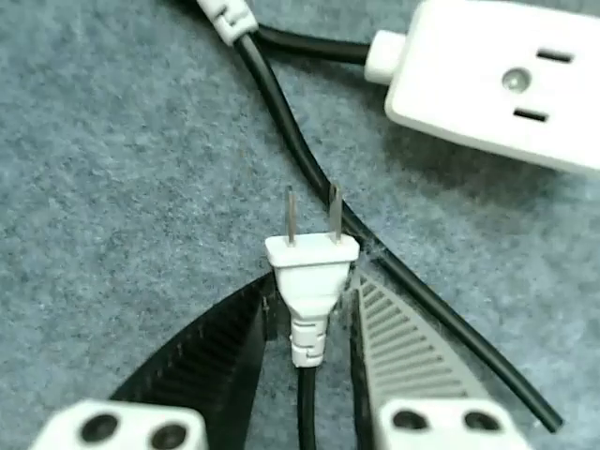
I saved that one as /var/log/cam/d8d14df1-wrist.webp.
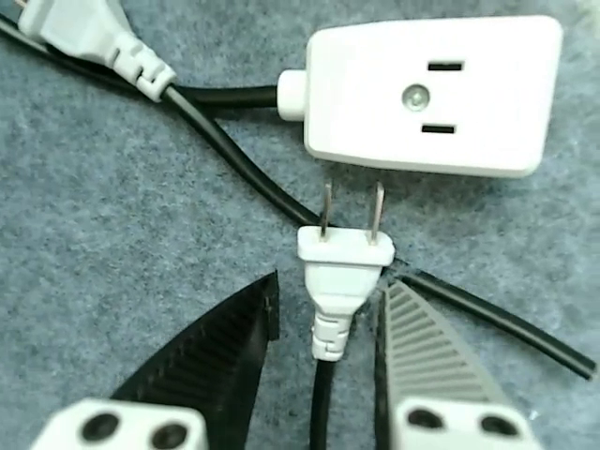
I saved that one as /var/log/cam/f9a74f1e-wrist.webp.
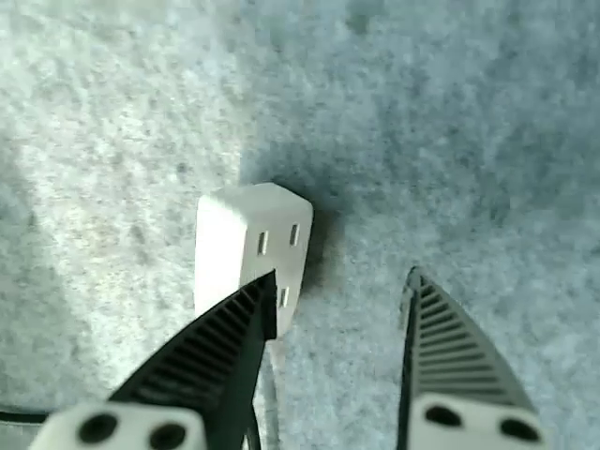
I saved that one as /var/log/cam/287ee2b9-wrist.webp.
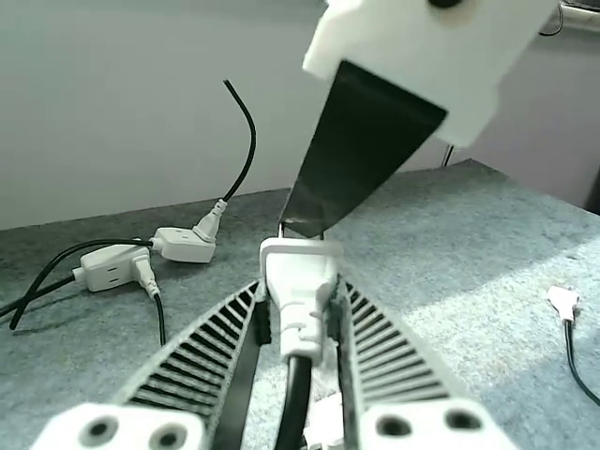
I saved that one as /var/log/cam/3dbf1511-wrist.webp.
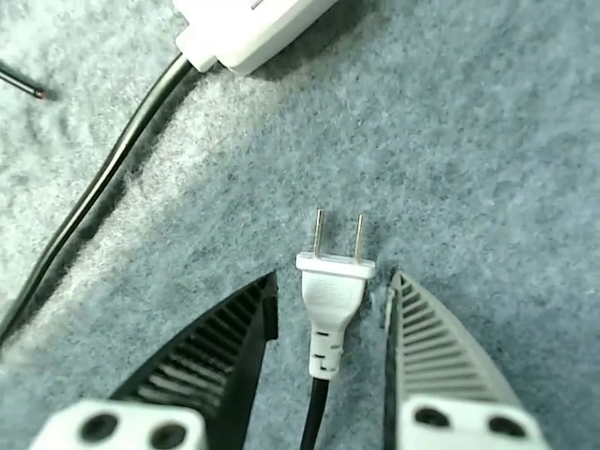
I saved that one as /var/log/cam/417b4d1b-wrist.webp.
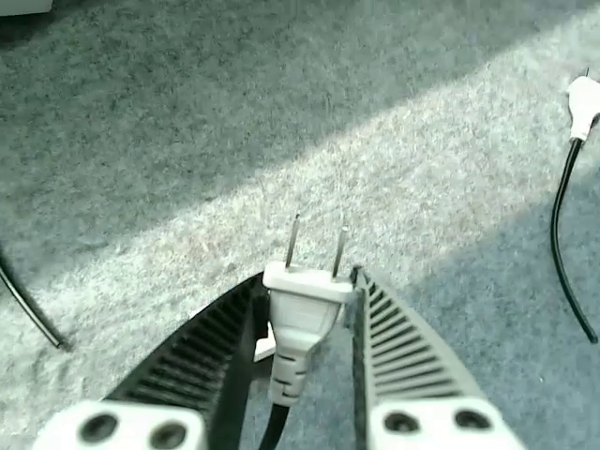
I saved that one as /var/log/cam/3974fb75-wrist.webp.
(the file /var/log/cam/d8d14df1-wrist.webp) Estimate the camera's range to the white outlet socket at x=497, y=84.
about 89 mm
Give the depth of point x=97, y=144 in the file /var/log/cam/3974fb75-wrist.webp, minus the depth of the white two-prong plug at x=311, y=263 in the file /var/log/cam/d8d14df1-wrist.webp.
106 mm
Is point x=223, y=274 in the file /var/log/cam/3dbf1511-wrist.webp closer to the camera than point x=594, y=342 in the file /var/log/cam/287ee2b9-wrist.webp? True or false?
false
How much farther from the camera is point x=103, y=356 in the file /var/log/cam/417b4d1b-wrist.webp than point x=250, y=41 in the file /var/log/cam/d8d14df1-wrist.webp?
38 mm
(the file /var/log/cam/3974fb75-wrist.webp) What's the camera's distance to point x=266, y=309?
about 123 mm
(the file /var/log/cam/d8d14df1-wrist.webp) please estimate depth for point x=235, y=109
about 121 mm
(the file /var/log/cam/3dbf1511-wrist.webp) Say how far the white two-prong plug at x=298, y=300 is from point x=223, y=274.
about 277 mm
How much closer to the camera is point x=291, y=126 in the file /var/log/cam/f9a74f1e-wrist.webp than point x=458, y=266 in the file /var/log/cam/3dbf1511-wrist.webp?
295 mm
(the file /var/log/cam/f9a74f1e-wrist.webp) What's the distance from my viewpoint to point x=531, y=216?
about 132 mm
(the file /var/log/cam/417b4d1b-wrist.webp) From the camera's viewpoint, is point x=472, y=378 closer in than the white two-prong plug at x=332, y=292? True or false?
true
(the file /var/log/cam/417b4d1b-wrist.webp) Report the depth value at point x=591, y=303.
about 138 mm
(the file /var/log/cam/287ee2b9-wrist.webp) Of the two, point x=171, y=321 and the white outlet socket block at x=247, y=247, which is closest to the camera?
the white outlet socket block at x=247, y=247
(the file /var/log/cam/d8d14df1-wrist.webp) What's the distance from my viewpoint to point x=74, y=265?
about 140 mm
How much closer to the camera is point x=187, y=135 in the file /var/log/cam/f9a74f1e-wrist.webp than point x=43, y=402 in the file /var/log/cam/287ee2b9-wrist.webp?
45 mm
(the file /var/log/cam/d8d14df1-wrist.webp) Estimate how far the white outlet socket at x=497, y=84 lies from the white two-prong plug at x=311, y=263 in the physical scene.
about 59 mm
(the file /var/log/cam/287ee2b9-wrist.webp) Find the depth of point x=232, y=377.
about 90 mm
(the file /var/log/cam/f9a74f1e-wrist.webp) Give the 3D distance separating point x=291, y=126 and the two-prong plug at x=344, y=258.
about 46 mm
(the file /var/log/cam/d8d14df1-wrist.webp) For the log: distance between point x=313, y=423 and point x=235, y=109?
about 98 mm
